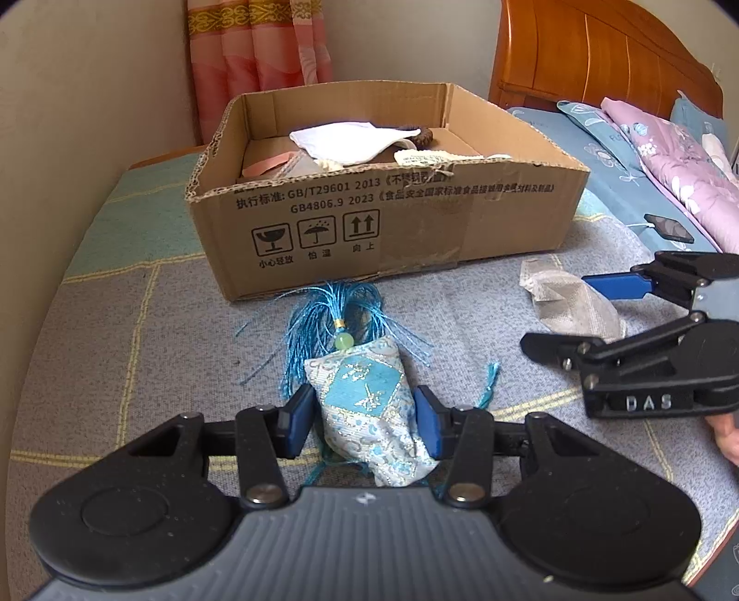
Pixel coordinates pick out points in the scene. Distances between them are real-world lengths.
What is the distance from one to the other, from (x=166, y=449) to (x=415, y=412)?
0.302 feet

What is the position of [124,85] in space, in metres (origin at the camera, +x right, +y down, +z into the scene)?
(-0.333, -0.311, 0.308)

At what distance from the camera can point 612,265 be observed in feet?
0.779

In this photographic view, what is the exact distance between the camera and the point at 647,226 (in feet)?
1.675

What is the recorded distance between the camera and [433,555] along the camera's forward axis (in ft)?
0.146

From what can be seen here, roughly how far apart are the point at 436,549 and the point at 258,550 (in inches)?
1.15

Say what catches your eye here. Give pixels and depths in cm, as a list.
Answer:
- bedspread (138, 350): 17.8 cm
- cardboard box (384, 222): 18.3 cm
- blue brocade sachet (370, 407): 13.0 cm

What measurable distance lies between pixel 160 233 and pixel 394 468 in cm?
25.9

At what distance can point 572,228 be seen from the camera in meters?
0.267

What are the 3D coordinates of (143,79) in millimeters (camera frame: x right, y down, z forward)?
(-347, -362, 362)

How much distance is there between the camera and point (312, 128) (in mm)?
335

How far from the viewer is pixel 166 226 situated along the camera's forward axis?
256 millimetres

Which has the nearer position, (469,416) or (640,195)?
(469,416)

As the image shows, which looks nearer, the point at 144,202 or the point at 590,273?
the point at 590,273

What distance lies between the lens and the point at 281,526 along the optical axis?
0.168ft

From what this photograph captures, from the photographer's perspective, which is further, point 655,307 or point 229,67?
point 229,67

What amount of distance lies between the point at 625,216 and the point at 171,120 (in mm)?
934

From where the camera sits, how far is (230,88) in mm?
602
